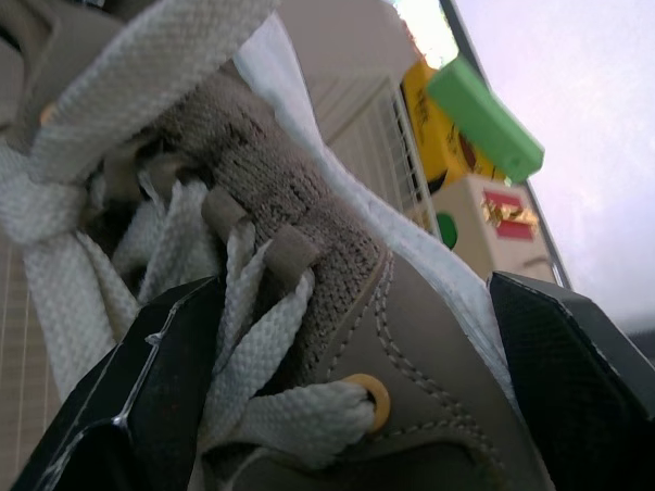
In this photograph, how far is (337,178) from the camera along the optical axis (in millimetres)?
103

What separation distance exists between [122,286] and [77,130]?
0.113 feet

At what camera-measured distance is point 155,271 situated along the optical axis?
9.7 centimetres

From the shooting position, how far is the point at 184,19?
0.074 metres

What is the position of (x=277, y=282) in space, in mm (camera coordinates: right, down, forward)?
(-11, 8, 92)

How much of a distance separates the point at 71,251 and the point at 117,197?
0.051 feet

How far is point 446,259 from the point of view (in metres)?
0.112

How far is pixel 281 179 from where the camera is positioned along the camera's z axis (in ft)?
0.310

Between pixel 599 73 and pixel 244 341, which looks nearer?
pixel 244 341

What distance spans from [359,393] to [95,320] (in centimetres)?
5.5

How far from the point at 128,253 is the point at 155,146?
27 millimetres

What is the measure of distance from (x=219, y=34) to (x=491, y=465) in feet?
0.314

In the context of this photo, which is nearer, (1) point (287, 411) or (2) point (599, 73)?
(1) point (287, 411)

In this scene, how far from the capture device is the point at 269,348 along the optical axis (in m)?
0.084

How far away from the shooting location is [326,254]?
0.089m

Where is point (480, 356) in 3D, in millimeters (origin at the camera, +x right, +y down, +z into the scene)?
(35, 25, 97)

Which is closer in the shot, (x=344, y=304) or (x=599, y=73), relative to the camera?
(x=344, y=304)

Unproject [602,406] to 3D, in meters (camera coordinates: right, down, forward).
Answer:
(0.041, 0.024, 0.064)

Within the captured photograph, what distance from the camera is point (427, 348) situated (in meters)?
0.083

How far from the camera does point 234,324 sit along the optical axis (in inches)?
3.45
